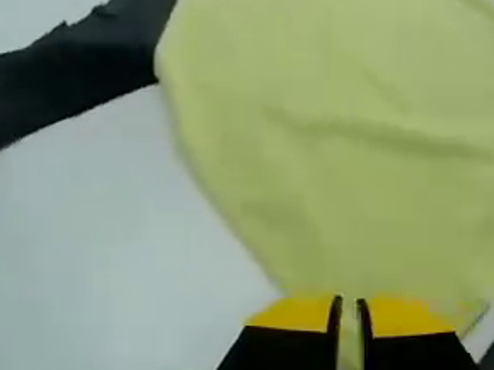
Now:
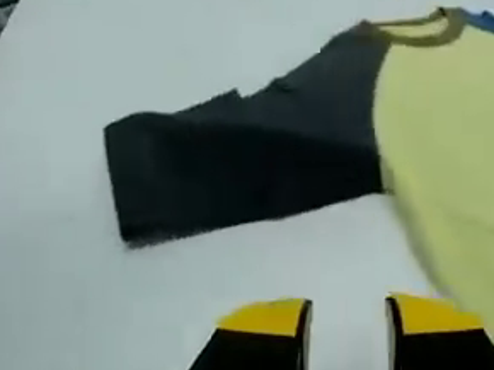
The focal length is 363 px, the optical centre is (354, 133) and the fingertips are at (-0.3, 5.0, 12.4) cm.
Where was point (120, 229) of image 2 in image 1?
out of view
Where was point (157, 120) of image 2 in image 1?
[4, 58]
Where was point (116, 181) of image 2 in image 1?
out of view
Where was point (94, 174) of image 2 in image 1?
out of view
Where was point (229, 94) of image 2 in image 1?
[59, 26]
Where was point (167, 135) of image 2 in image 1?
[8, 68]
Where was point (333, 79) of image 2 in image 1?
out of view
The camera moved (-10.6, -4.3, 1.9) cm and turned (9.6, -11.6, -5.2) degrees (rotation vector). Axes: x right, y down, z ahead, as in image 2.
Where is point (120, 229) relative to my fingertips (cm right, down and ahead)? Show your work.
Match in image 1: out of view, so can't triangulate
Depth by eye ≈ 17.9 cm
Right of the camera ≈ -14.1 cm
Down from the camera ≈ 5.8 cm
Offset = (right, down, depth) - fingertips = (-14.1, 5.8, 17.9) - (-0.3, 5.0, 12.4) = (-13.8, 0.8, 5.5) cm
Would the fingertips close on that exact spot? no
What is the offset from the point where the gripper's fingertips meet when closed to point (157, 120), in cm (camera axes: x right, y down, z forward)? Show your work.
Match in image 1: (4, 58)
Lens distortion: too large to triangulate
Depth by eye ≈ 24.5 cm
Right of the camera ≈ -14.9 cm
Down from the camera ≈ -1.0 cm
Offset = (right, down, depth) - fingertips = (-14.9, -1.0, 24.5) - (-0.3, 5.0, 12.4) = (-14.6, -6.0, 12.1) cm
Would the fingertips close on that exact spot? no
